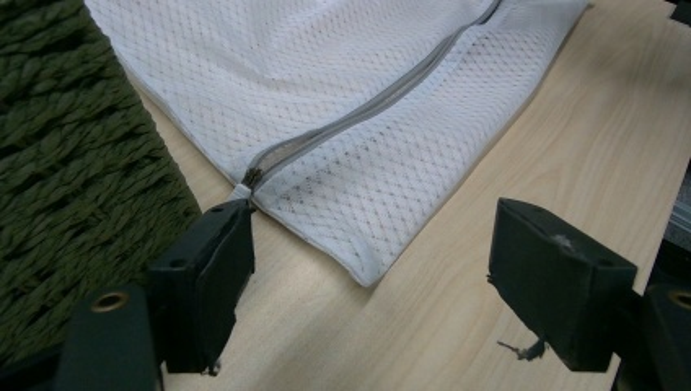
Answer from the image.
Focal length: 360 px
Seen from the camera, the point at <465, 75> lies at a depth of 26 cm.
The Euclidean distance from the point at <626, 186> to the point at <561, 160> measures 4 cm.
The point at <561, 160> appears at a camera distance of 22 cm.
From the lens, the point at <507, 67> is about 27 cm away.
The range from the camera to the point at <43, 310> is 11 cm.
The point at <253, 341> appears at a camera distance of 14 cm.
From where the picture was taken, the point at <626, 186> is about 22 cm away.
Measured from the camera, the point at <460, 328> is 16 cm away.
